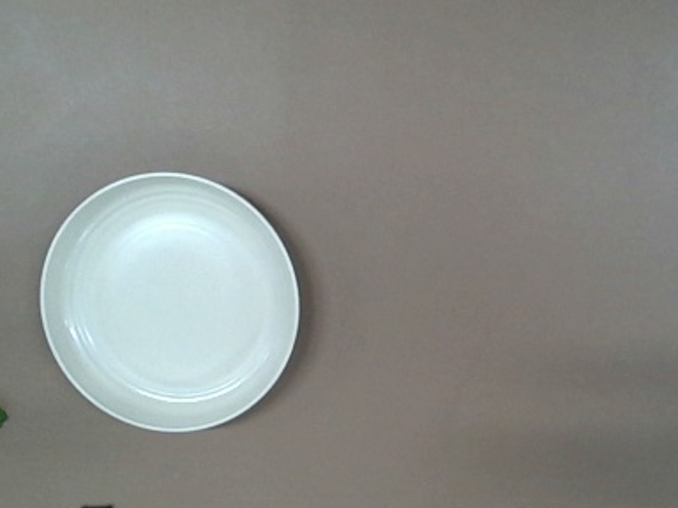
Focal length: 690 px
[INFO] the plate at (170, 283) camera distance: 53 cm.
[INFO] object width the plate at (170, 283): 20 cm.
